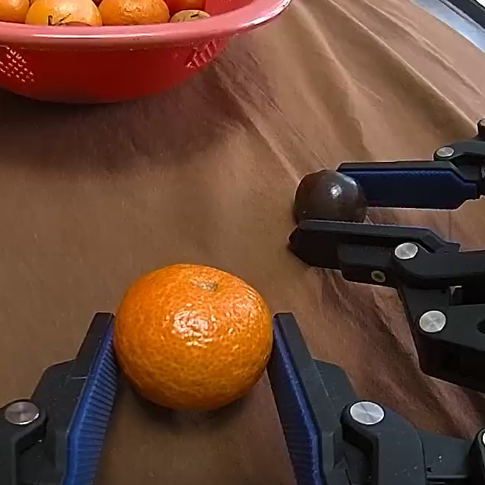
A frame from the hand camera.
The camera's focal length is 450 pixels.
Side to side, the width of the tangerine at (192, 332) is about 3.8 cm.
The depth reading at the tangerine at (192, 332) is 9.7 cm.
